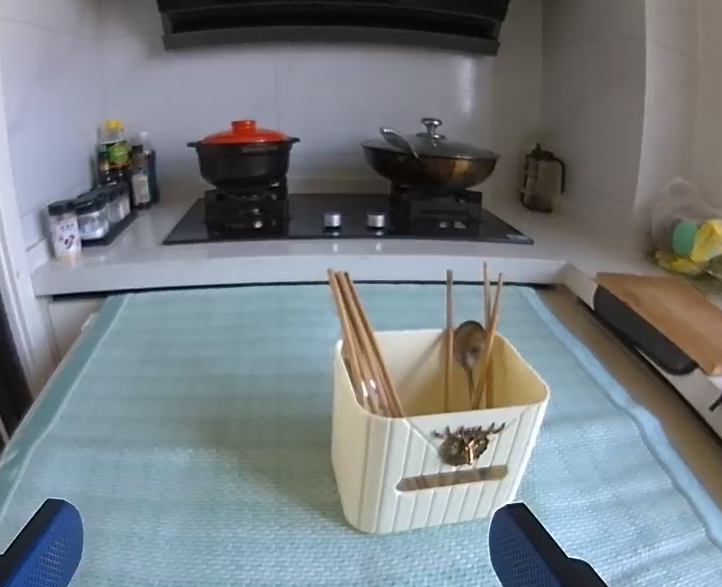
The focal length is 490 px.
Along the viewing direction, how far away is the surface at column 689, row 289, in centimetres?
I'd say 78.1 centimetres.
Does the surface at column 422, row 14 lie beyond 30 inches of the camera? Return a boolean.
True
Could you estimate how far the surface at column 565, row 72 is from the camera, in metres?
Maybe 1.194 metres.
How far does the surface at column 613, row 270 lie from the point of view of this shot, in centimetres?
About 88.4 centimetres.
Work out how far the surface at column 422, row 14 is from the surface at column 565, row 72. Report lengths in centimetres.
It comes to 42.3 centimetres.
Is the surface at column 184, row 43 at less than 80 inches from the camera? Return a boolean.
True
